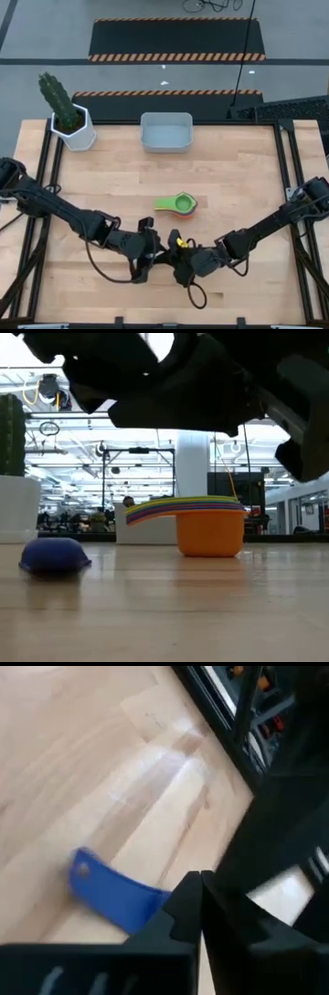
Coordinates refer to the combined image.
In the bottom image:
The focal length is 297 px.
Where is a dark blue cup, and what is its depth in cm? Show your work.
Location: (109, 892)
Edges: (100, 915), (122, 874)
Span in the image = √((122 − 100)² + (915 − 874)²) = 47 px
Real span ≈ 3.0 cm
Distance = focal length × real span ÷ span in the image = 297 × 3.0 ÷ 47 = 19.0 cm
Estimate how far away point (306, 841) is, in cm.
7.2
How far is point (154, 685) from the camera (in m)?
0.37
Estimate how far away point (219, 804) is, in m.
0.37
